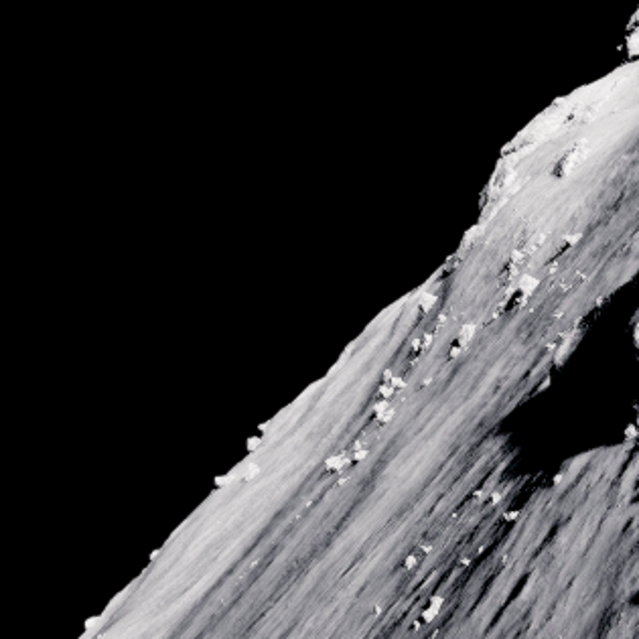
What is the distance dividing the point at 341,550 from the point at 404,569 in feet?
38.4

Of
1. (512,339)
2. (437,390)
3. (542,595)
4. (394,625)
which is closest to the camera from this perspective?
(542,595)

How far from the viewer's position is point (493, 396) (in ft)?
105

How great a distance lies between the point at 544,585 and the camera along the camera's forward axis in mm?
12195

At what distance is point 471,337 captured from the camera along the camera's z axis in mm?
59886

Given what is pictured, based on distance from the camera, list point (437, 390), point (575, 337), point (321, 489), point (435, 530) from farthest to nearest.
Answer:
point (321, 489) → point (437, 390) → point (435, 530) → point (575, 337)

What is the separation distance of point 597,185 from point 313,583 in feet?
172

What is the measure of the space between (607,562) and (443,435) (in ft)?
79.5

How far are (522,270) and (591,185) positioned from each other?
51.0 feet

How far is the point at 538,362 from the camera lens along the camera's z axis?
29.7 meters

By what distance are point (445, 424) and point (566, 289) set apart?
10.7 metres

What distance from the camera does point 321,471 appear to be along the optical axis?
270ft

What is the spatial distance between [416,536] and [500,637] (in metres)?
11.0

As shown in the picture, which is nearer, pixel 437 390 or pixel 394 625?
pixel 394 625

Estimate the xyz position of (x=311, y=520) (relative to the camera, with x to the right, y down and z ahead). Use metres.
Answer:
(0.07, 14.19, 51.81)

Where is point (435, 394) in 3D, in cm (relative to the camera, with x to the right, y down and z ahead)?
(928, 554, 5098)

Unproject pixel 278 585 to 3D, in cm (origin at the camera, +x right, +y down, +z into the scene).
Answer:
(-164, 1411, 3977)

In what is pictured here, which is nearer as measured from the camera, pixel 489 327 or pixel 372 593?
pixel 372 593

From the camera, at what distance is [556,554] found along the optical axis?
12.7 meters

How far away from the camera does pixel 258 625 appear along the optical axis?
114 ft

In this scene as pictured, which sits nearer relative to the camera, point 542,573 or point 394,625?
point 542,573

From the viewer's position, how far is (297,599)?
32.1m

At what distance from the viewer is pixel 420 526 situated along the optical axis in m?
23.8
